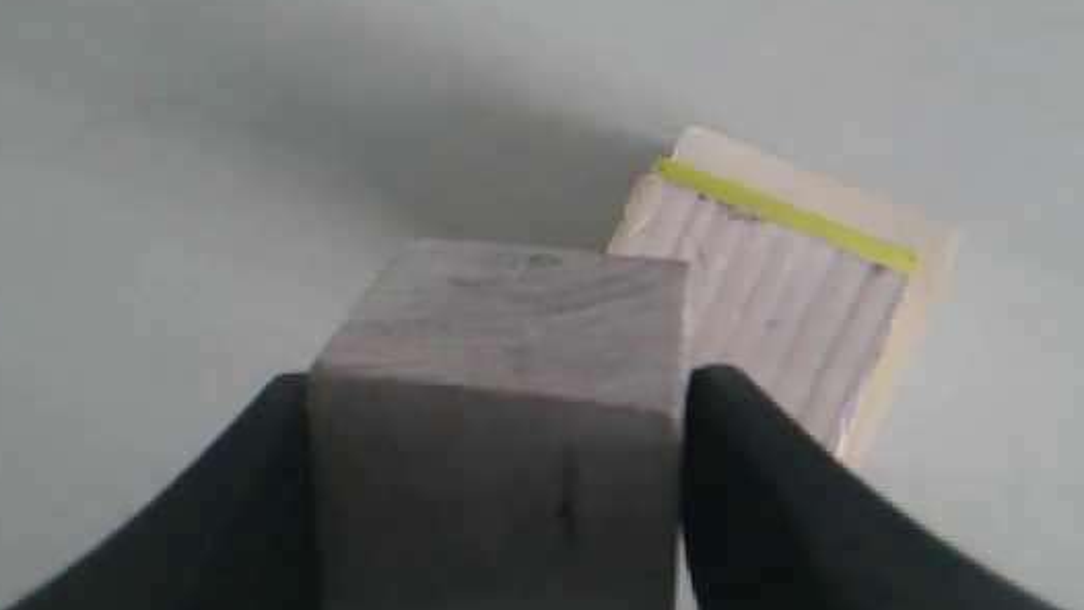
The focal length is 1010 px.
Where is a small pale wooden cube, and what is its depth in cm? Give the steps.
Pixel: (499, 388)
Edge pixels: (316, 463), (676, 480)
Apparent size = √((676 − 316)² + (480 − 463)²) = 360 px
True size ≈ 3.6 cm
Distance = focal length × true size ÷ apparent size = 1010 × 3.6 ÷ 360 = 10.1 cm
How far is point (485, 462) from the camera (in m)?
0.099
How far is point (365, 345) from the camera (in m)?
0.105
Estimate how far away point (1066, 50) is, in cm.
34.2
